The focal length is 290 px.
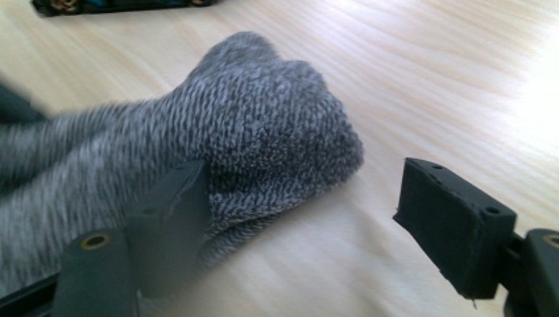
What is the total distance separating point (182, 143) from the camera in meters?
0.09

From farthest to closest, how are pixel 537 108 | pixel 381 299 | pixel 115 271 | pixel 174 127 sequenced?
pixel 537 108 > pixel 381 299 > pixel 174 127 > pixel 115 271

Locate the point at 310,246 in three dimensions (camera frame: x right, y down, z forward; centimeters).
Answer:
(1.3, 3.8, 12.2)

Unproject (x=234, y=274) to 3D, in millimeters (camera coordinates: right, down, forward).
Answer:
(-18, 47, 117)

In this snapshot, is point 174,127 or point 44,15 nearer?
point 174,127

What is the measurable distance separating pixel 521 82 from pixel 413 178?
14.3 cm

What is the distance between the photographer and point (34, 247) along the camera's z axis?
89mm

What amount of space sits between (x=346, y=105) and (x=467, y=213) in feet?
0.34

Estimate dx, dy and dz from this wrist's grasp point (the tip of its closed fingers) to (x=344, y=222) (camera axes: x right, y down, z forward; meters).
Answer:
(0.020, 0.022, 0.015)

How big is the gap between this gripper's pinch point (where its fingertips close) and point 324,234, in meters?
0.03

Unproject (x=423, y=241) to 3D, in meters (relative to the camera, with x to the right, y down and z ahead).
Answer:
(0.041, 0.024, 0.081)

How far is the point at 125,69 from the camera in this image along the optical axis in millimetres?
170

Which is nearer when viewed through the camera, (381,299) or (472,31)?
(381,299)

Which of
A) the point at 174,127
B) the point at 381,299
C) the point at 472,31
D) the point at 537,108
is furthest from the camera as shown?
the point at 472,31

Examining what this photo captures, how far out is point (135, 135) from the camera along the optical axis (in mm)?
91

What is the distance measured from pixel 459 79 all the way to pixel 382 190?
92 mm

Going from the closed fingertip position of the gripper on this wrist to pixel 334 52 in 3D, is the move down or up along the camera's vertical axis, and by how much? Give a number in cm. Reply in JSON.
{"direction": "up", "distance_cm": 7.2}

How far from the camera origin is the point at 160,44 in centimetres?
18.1

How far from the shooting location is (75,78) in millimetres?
167

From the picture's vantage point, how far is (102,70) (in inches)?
6.69

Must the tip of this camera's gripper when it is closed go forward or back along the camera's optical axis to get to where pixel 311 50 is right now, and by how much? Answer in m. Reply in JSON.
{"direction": "forward", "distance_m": 0.066}

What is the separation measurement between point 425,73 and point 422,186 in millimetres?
117

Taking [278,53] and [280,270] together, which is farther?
[278,53]

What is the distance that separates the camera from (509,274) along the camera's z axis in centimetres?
6.2

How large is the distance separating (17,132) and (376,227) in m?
0.14

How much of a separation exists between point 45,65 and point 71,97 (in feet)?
0.11

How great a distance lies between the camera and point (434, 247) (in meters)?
0.08
